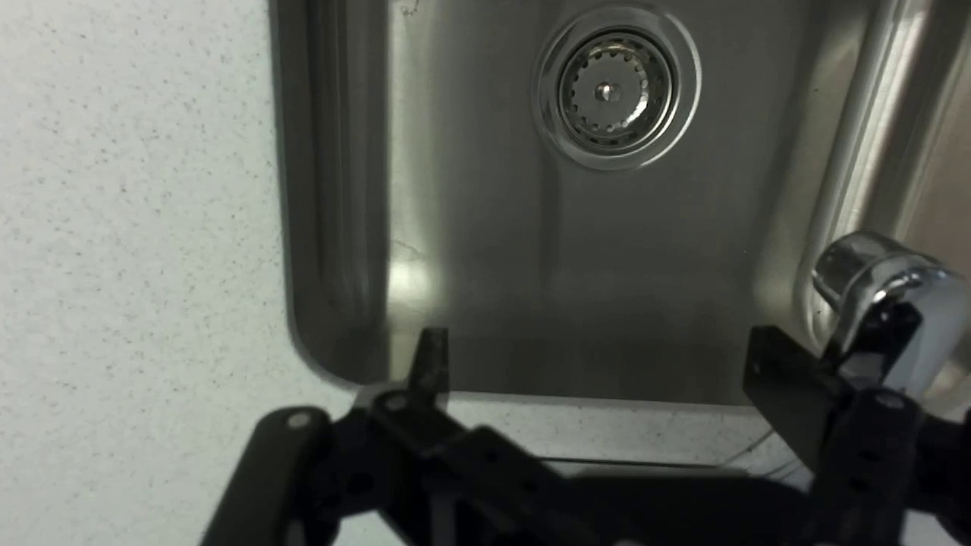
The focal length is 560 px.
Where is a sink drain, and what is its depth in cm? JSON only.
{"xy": [618, 74], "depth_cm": 40.4}
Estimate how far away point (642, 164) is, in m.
0.420
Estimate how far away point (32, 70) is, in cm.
24.5
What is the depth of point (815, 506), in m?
0.078
